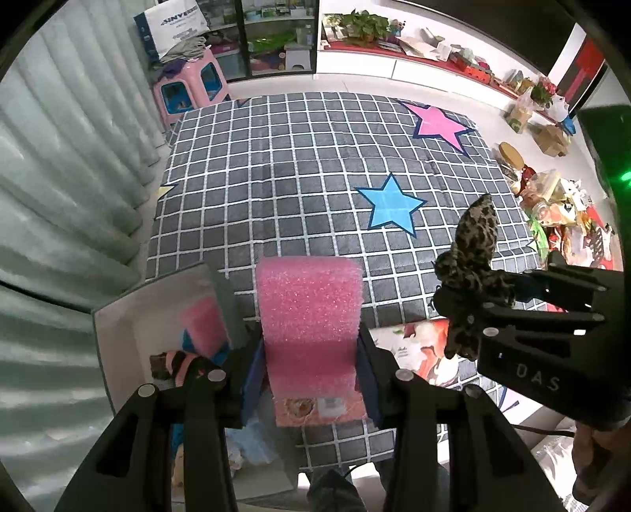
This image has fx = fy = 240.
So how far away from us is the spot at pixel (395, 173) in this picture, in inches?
Roughly 16.2 in.
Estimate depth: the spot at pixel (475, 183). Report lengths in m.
0.421 m.
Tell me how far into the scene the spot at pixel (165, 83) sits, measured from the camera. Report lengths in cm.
81.1 cm.
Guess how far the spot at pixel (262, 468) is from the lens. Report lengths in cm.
Somewhere near 22.6 cm.
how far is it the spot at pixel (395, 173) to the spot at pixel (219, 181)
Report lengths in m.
Looks like 0.323 m.
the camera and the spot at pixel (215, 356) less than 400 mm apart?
Yes
